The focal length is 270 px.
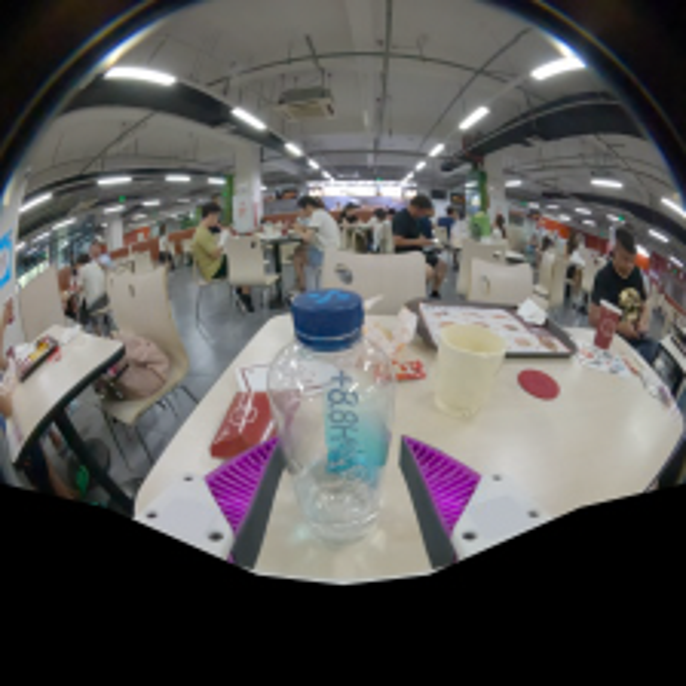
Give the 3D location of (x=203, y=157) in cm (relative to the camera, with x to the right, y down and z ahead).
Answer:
(-372.1, -485.1, 499.5)

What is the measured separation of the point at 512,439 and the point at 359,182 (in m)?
7.696

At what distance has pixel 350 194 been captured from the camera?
654.4 centimetres

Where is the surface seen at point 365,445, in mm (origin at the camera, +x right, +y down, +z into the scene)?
(9, 46, 113)

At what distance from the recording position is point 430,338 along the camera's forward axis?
19.95 inches

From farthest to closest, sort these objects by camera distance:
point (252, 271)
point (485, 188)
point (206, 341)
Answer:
1. point (485, 188)
2. point (206, 341)
3. point (252, 271)

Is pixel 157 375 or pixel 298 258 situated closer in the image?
pixel 157 375

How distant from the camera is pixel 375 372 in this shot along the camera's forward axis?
0.108 m

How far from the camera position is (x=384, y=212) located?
13.276ft

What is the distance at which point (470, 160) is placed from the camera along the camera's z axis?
524.5cm

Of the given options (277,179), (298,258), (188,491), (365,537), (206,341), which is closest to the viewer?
(188,491)

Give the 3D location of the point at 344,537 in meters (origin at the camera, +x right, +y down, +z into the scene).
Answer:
(0.000, 0.156, 0.171)

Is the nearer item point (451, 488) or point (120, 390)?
point (451, 488)

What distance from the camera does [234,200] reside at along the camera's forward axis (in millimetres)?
5926

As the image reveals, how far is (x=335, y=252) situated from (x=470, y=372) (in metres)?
0.667

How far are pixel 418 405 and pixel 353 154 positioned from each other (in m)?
7.880

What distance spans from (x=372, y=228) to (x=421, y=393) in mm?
3774

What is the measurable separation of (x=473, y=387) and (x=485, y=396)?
0.120ft

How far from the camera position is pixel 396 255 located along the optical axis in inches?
33.02

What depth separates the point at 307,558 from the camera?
0.169 metres

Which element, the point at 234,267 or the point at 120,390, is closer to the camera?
the point at 120,390

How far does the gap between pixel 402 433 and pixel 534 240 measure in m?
7.376

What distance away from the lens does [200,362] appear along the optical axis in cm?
200.1
